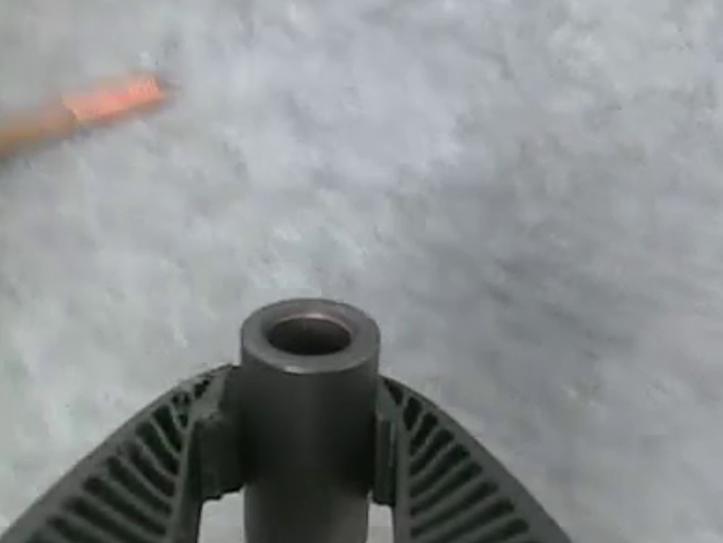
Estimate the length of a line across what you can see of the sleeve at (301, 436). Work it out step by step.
True span ≈ 2.1 cm
Edges: (238, 431), (375, 442)
Span in pixels = √((375 − 238)² + (442 − 431)²) = 137 px
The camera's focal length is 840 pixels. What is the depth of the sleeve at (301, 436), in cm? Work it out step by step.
Depth = focal length × true span / span in pixels = 840 × 2.1 / 137 = 12.9 cm
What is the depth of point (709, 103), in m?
0.305
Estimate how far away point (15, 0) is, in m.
0.292
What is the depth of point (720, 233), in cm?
29.0
